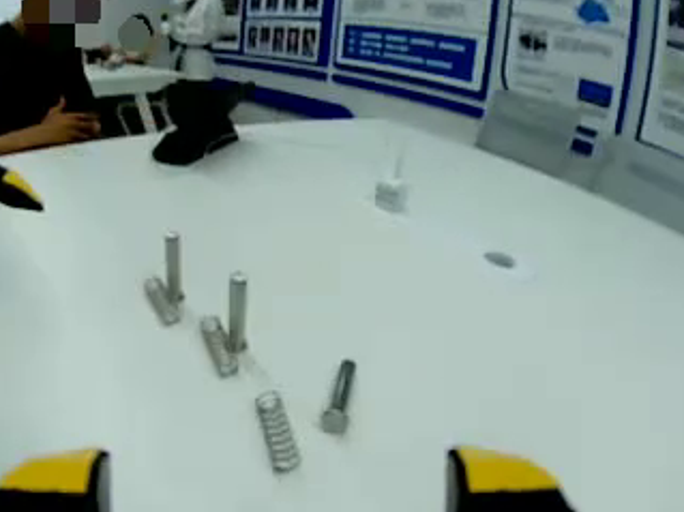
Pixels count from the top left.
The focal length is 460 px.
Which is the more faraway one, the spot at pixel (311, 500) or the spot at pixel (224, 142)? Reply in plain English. I'd go with the spot at pixel (224, 142).
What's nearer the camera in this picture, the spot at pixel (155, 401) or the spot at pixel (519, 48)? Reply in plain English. Pretty sure it's the spot at pixel (155, 401).
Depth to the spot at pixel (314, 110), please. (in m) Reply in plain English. Looks like 3.20 m.
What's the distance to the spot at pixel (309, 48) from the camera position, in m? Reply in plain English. Estimated at 3.05 m.
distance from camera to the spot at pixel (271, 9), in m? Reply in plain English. About 3.23 m.
